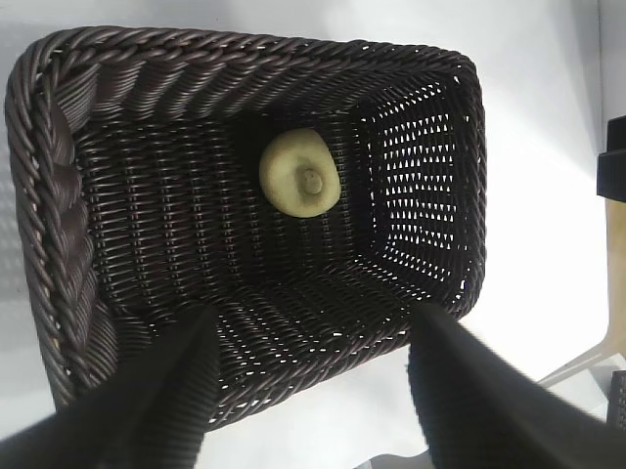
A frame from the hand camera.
What distance is the spot at (x=258, y=451) from the camera at? Reply in plain English.
=> The spot at (x=258, y=451) sits 0.386 meters from the camera.
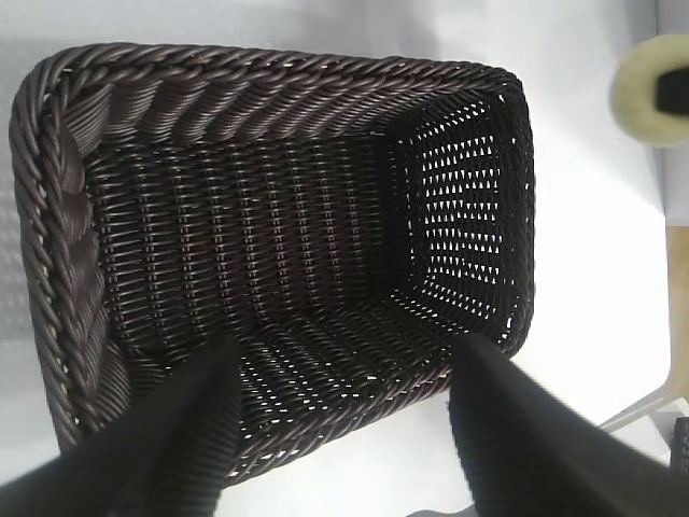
What distance is the spot at (x=627, y=309) from the camera at? Reply in plain English.
=> The spot at (x=627, y=309) sits 0.635 meters from the camera.
